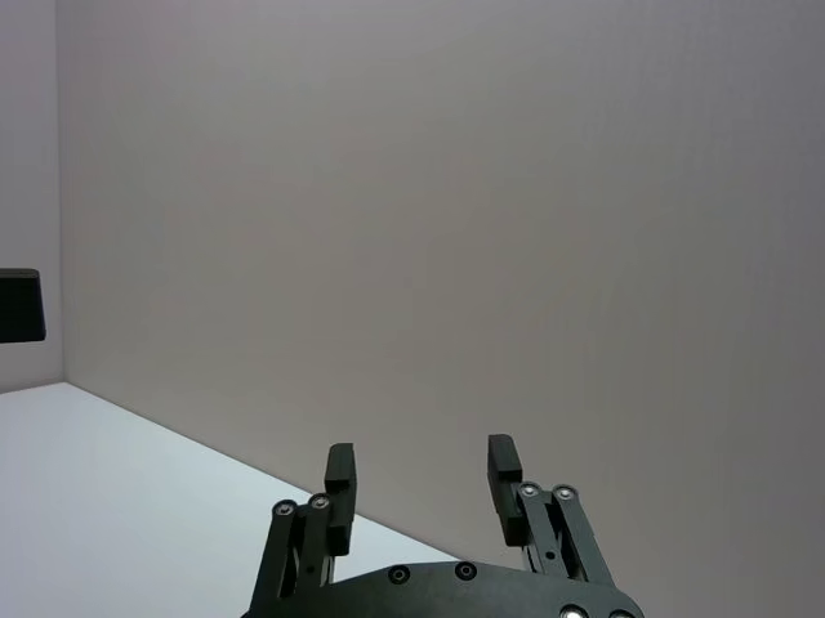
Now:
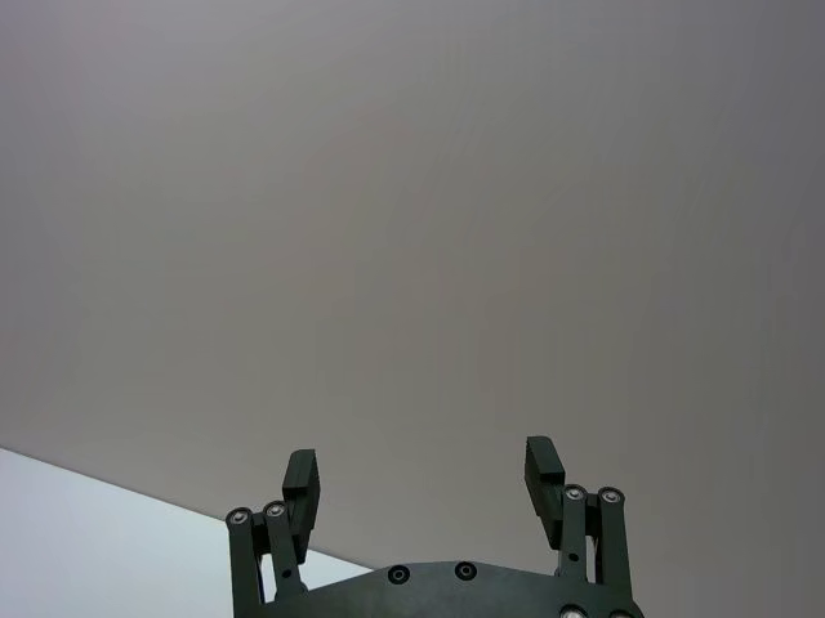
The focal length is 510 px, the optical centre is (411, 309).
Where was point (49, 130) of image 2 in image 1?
[163, 100]
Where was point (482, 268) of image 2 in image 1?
[578, 256]
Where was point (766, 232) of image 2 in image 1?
out of view
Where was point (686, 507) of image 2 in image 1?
[777, 523]
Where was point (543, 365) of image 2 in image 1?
[632, 359]
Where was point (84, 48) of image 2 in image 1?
[206, 24]
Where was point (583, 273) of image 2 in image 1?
[686, 268]
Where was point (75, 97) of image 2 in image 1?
[191, 70]
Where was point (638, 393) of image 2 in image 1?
[734, 396]
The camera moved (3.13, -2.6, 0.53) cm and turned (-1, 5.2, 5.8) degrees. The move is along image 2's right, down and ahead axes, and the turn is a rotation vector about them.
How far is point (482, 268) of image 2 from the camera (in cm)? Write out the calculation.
Match in image 1: (578, 256)
Lens distortion: small
Corrected for the turn = (578, 256) rotated by (1, -5.2, -5.8) degrees = (522, 234)
Disparity in x = 522 - 482 = 40 px
Pixels from centre = 522 - 411 = 111 px
Depth = (focal length * move right - pixels from centre * move ahead) / disparity = (510 * 3.13 - 111 * 0.53) / 40 = (1596.3 - 58.83) / 40 = 1537.47 / 40 = 38.4 cm
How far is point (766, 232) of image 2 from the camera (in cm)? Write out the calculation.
Match in image 1: out of view, so can't triangulate
Depth: about 29.9 cm
